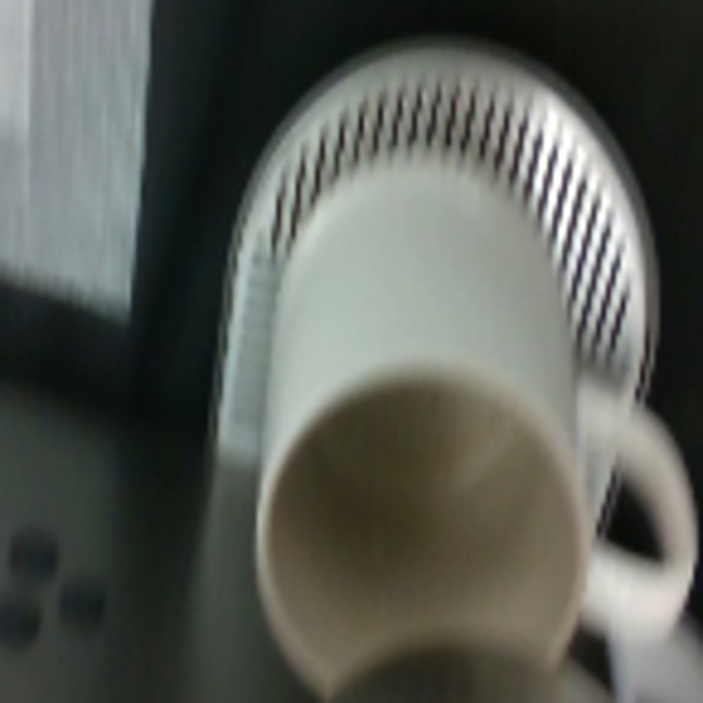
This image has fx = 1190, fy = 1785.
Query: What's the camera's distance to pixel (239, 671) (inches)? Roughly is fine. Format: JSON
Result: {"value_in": 15}
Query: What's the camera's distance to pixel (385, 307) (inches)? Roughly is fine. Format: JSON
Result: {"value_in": 13}
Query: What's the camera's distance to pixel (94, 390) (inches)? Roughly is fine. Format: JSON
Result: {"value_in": 18}
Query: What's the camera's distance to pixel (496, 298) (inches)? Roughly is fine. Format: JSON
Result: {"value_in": 14}
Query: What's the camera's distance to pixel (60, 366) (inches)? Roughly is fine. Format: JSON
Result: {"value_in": 18}
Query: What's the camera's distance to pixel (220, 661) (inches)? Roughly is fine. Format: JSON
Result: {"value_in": 15}
